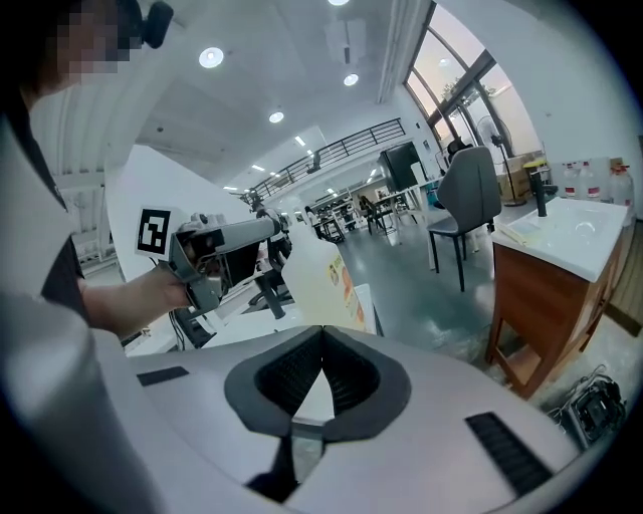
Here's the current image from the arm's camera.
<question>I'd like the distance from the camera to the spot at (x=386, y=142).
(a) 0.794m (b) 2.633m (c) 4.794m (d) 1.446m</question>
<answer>c</answer>
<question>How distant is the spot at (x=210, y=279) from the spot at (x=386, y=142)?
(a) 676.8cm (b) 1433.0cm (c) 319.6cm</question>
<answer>a</answer>
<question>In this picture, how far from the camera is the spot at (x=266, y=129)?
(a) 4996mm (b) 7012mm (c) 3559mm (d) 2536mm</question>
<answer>a</answer>
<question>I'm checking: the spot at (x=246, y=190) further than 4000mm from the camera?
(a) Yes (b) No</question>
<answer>a</answer>
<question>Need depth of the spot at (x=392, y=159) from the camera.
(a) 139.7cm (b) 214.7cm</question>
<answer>a</answer>
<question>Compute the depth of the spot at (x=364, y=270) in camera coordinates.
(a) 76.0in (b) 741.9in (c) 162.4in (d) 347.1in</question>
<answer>a</answer>
